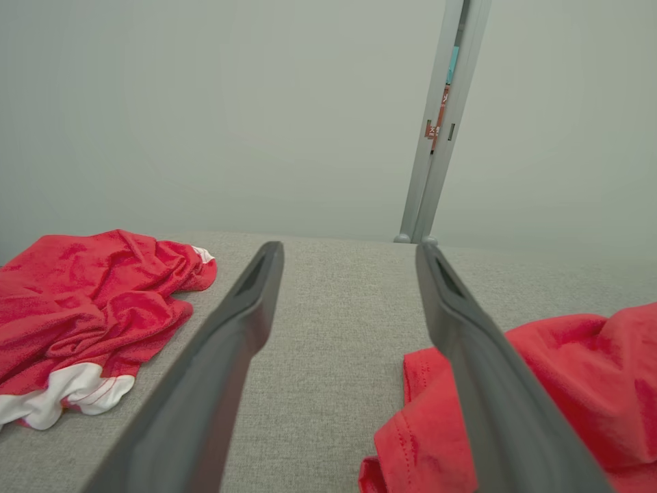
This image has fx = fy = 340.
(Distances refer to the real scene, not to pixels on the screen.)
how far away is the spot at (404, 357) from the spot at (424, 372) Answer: 23 mm
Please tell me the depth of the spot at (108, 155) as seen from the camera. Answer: 676 mm
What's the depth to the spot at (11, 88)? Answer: 611 mm
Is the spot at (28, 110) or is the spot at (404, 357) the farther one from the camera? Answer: the spot at (28, 110)
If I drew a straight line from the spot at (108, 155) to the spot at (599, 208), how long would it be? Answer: 1093 mm
